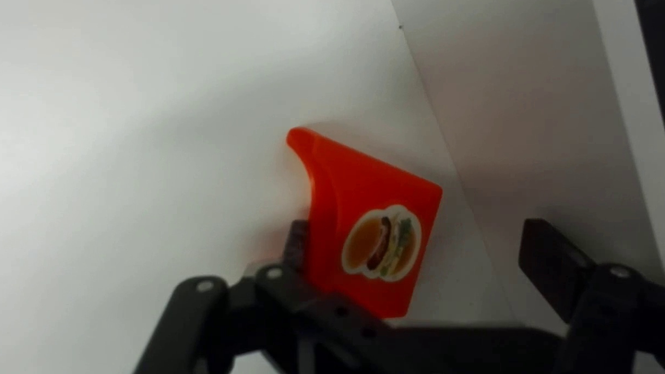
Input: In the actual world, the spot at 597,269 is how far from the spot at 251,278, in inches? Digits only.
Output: 4.0
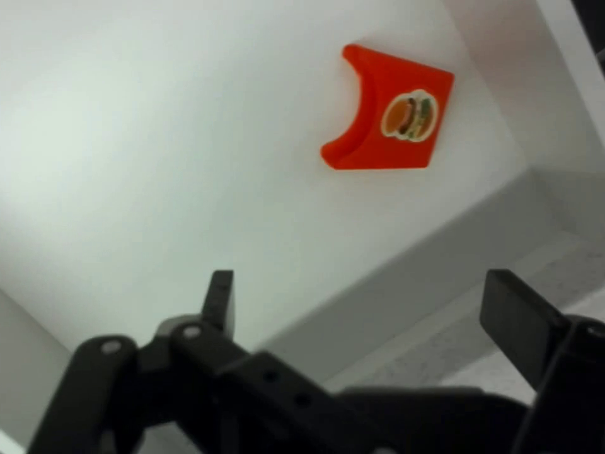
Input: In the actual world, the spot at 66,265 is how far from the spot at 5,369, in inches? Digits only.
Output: 3.1
